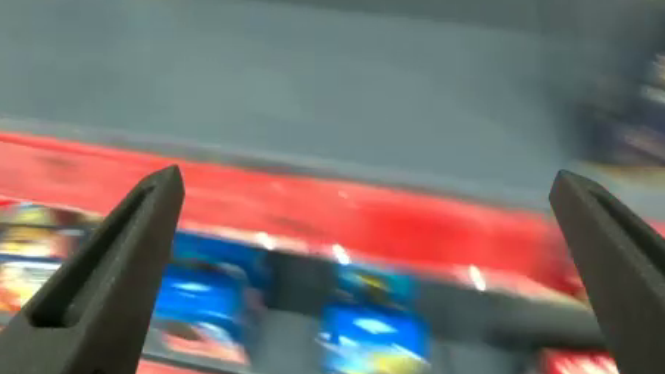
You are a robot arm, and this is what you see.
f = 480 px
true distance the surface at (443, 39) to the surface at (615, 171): 5 in
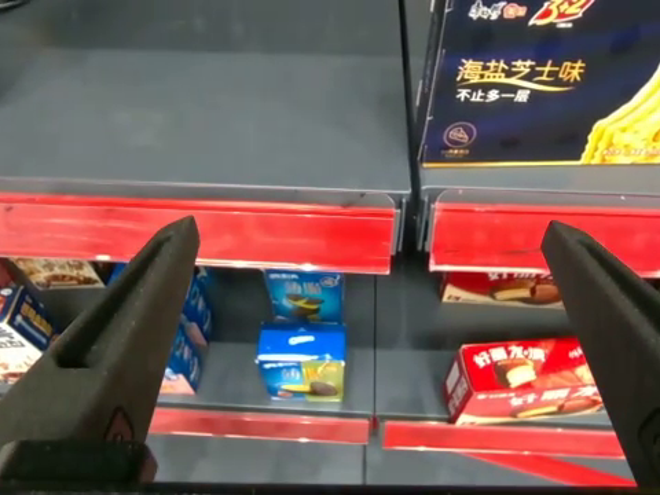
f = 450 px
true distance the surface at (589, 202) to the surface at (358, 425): 17 in
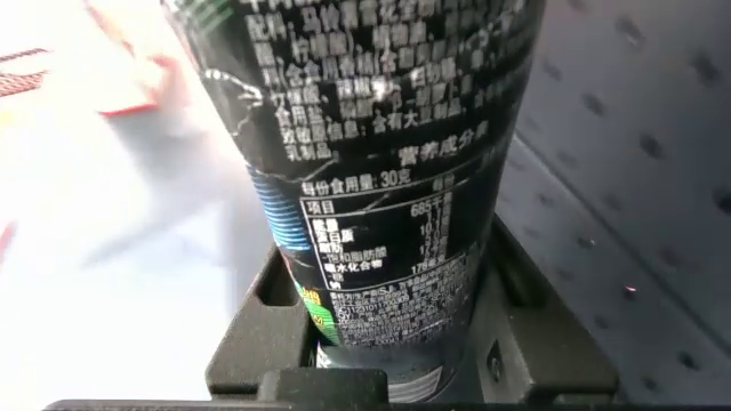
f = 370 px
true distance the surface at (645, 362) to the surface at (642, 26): 5 in
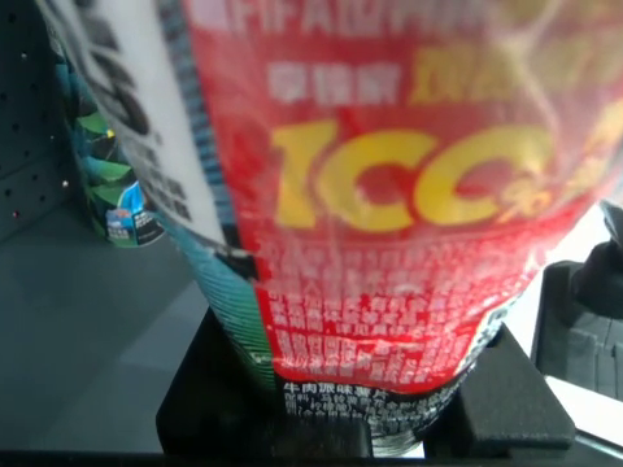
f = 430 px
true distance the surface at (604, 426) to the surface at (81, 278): 20 in
